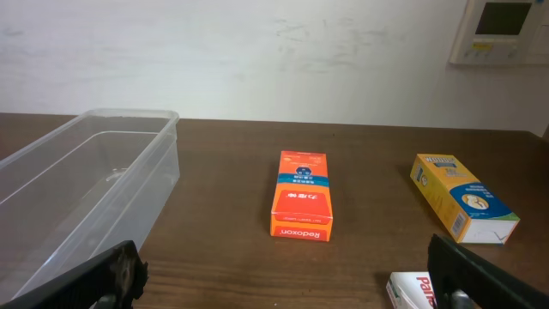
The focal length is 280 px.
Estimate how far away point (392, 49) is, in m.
0.54
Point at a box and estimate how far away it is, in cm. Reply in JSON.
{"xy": [479, 220], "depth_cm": 30.4}
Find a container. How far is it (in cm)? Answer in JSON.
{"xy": [88, 180], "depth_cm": 38.8}
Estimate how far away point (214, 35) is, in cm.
54.0
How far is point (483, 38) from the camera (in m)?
0.52
